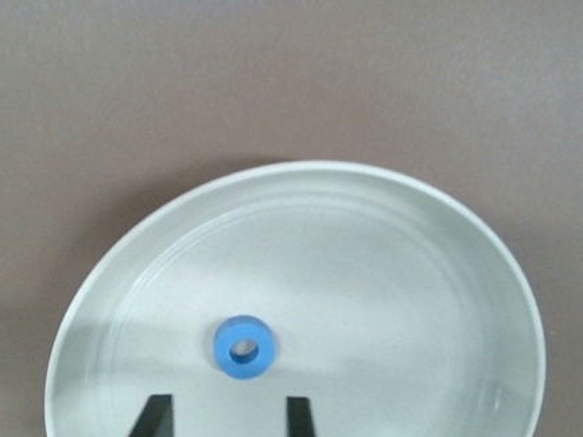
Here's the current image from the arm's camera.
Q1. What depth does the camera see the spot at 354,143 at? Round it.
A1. The spot at 354,143 is at a depth of 0.21 metres.

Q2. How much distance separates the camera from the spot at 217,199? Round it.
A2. The spot at 217,199 is at a depth of 0.18 metres.

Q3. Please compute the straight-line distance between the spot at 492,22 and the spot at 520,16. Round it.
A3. The estimated distance from the spot at 520,16 to the spot at 492,22 is 0.01 metres.

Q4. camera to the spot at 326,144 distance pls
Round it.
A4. The spot at 326,144 is at a depth of 0.20 metres.

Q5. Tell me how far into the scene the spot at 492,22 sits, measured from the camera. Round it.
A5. The spot at 492,22 is at a depth of 0.20 metres.

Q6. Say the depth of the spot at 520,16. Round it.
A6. The distance from the camera to the spot at 520,16 comes out to 0.21 metres.

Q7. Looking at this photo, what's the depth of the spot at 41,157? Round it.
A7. The depth of the spot at 41,157 is 0.19 metres.

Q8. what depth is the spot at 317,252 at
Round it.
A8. In camera coordinates, the spot at 317,252 has a depth of 0.21 metres.

